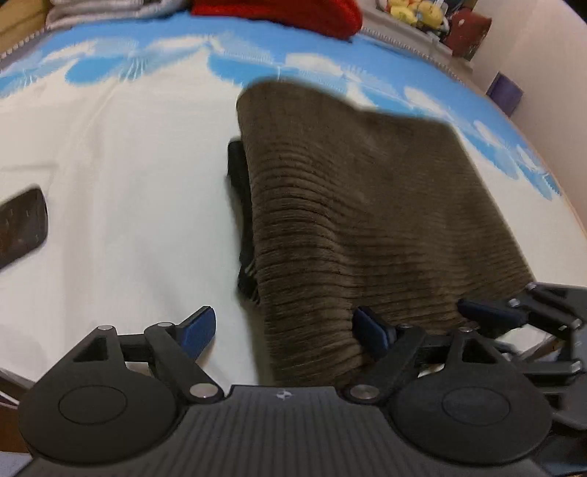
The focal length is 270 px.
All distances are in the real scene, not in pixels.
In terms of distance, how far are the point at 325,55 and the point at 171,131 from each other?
0.534m

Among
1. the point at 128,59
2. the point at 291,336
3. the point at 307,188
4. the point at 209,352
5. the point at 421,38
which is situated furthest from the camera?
the point at 421,38

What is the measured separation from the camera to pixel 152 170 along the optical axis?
23.3 cm

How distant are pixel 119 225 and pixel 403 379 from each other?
22.2 centimetres

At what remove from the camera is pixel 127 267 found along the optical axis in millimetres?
180

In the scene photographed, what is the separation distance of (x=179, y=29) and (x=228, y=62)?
11.55 inches

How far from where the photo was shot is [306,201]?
0.138 m

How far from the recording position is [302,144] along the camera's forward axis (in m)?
0.159

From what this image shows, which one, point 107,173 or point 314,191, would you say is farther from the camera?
point 107,173

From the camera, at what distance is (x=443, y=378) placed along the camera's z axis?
0.055m

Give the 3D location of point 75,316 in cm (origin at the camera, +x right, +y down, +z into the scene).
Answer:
(-15.3, 5.1, 14.8)

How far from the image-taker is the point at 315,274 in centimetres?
12.5

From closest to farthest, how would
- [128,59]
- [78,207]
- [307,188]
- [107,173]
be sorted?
[307,188]
[78,207]
[107,173]
[128,59]

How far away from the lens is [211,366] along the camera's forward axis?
0.528 ft

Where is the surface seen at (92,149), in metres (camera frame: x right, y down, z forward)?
(-0.213, -0.106, 0.228)

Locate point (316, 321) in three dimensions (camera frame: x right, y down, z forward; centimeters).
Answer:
(1.3, 3.4, 11.8)

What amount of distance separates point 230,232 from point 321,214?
10.3 cm

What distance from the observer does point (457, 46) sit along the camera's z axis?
107.0 cm

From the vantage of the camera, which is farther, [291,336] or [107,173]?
[107,173]

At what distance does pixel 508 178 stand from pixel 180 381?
769 mm

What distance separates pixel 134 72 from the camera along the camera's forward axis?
1.085ft

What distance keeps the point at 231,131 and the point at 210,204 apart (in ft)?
0.382

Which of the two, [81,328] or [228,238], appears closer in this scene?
[81,328]
